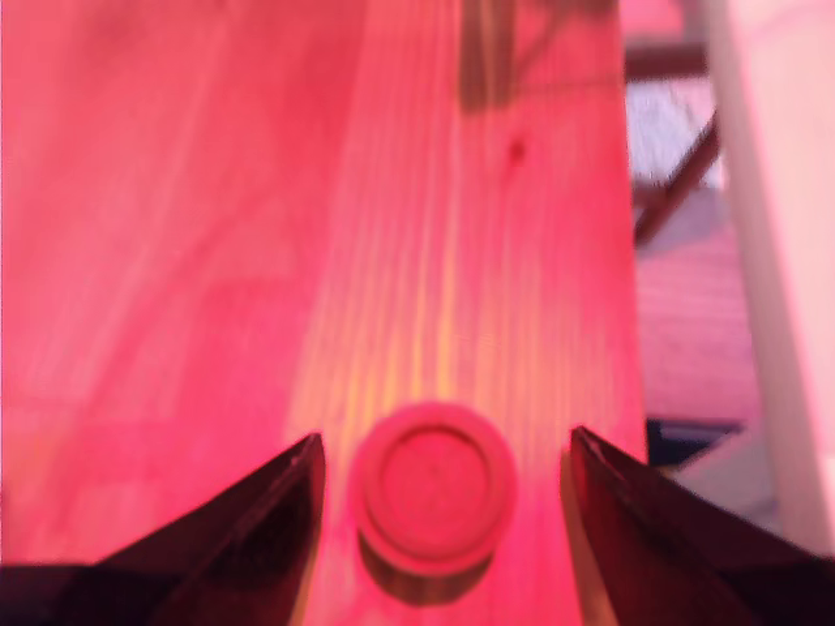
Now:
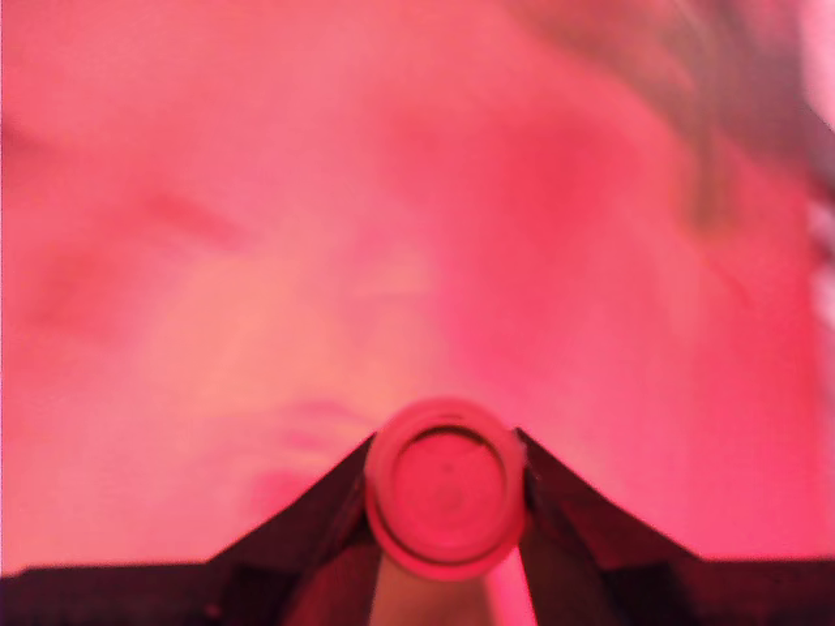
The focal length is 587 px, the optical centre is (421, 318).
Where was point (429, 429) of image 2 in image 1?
moved
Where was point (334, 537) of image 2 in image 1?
on the gripper
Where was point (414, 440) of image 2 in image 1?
moved
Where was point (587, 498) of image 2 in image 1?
on the gripper
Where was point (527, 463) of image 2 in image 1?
on the gripper
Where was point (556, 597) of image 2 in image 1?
on the gripper
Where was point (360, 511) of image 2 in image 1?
on the gripper
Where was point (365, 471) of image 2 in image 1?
on the gripper
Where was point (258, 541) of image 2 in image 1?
on the gripper
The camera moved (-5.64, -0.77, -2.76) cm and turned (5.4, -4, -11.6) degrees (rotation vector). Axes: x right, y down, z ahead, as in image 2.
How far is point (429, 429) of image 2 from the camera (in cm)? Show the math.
Match in image 1: it moved, so can't triangulate
Depth by eye ≈ 10.9 cm
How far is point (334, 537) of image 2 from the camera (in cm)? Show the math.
Match in image 1: it moves with the camera, so can't triangulate
Depth by eye ≈ 8.4 cm
